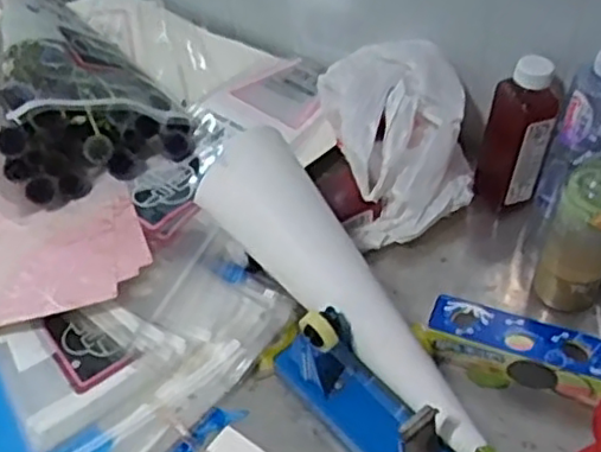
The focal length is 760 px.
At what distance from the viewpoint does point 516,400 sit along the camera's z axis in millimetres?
813

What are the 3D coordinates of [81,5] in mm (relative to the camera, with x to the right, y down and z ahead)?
(-384, -387, 1312)

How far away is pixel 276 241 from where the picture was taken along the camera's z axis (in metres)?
0.823

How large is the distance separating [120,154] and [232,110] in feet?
0.579

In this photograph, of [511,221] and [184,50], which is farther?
[184,50]

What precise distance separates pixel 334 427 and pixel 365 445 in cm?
3.8

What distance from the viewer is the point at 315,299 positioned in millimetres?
803

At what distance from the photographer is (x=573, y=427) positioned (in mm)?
802

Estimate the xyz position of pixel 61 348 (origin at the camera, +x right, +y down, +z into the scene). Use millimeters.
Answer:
(-271, 138, 852)

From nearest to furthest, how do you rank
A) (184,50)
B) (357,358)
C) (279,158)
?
(357,358) → (279,158) → (184,50)

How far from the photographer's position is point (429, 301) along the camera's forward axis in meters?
0.903

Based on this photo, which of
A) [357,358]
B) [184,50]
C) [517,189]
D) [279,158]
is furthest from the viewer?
[184,50]

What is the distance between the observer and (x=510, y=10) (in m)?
0.976

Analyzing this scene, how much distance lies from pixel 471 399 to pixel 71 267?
1.563 feet

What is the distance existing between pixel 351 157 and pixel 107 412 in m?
0.408

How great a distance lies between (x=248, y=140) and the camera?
2.729ft

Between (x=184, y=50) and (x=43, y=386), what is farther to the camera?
(x=184, y=50)

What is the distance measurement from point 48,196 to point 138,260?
174 millimetres

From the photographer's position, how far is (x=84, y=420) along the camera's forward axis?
799mm

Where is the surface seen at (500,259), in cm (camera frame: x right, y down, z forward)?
(25.0, 4.1, 95.5)

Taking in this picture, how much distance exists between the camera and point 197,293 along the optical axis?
2.865ft

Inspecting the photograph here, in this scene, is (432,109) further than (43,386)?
Yes

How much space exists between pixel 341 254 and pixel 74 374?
1.063 ft
